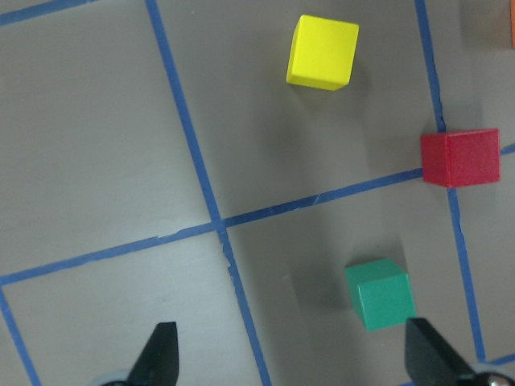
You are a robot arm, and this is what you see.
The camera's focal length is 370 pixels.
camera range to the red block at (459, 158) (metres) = 0.33
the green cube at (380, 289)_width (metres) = 0.06
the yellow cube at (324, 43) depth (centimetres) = 31
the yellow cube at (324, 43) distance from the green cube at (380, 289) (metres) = 0.22
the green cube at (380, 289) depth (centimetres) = 35
